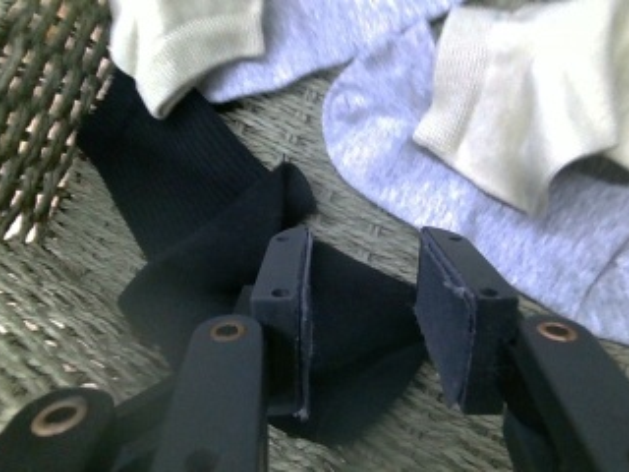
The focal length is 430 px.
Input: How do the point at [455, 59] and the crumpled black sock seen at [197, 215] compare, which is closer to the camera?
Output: The point at [455, 59] is in front.
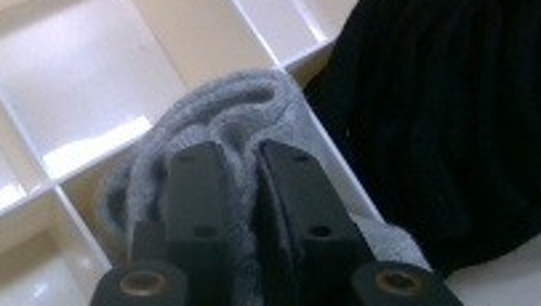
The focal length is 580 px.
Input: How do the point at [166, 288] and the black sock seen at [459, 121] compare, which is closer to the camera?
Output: The point at [166, 288] is in front.
